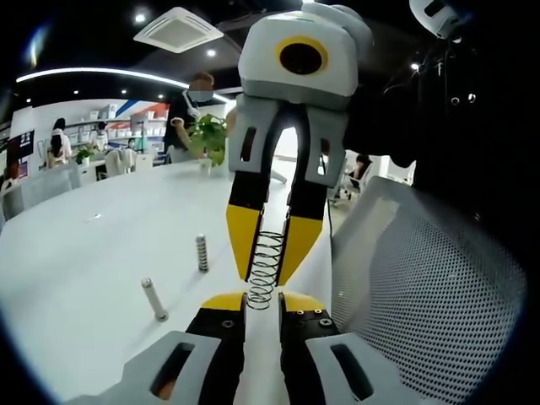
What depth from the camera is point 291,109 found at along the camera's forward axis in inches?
4.72

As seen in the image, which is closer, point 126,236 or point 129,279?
point 129,279

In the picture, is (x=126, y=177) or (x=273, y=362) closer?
(x=273, y=362)

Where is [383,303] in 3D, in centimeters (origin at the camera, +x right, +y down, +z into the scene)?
(13.0, 10.6, 15.0)

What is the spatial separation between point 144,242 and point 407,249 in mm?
423

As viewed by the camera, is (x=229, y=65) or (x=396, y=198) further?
(x=229, y=65)

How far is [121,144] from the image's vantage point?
9.529 ft

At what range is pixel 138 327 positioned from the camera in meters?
0.12

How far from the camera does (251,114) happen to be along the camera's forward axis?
0.11 meters

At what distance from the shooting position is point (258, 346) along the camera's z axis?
0.460ft

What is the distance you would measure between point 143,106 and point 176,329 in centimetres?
515.4

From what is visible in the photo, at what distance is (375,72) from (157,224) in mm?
4504

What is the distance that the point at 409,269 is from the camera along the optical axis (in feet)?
0.48

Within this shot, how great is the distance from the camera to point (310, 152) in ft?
0.36

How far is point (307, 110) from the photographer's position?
0.11m

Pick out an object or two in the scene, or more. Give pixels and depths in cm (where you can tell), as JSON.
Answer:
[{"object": "sprung pin", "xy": [202, 252], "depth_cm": 22.8}, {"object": "spring", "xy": [266, 262]}]

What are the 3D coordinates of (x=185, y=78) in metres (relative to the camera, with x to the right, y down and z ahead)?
(-2.068, -3.259, 3.204)

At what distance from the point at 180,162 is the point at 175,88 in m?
3.89
